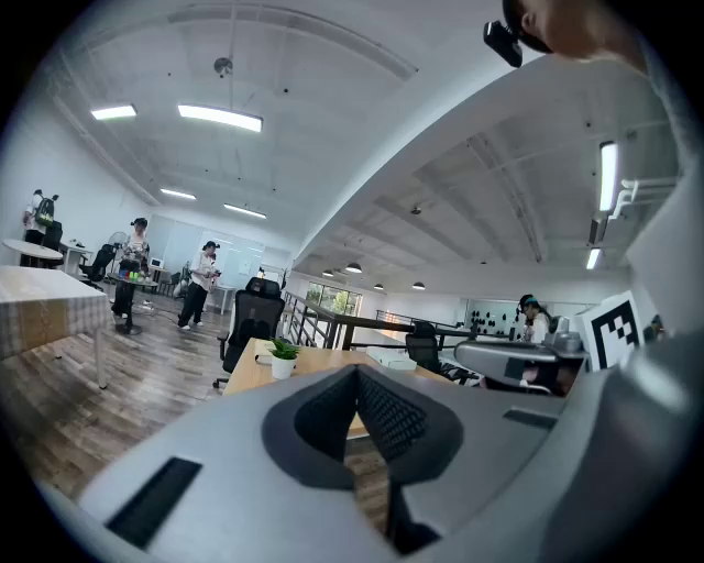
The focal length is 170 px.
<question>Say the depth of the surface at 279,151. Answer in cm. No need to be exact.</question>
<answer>267 cm</answer>
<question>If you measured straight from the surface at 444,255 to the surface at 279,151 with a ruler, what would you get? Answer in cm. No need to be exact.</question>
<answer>592 cm</answer>
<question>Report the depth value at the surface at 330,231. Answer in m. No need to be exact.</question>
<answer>2.55 m</answer>
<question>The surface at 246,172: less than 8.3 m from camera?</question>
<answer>Yes</answer>
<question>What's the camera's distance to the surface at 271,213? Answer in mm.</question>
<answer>5141 mm</answer>
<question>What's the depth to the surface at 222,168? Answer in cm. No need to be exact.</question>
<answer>316 cm</answer>
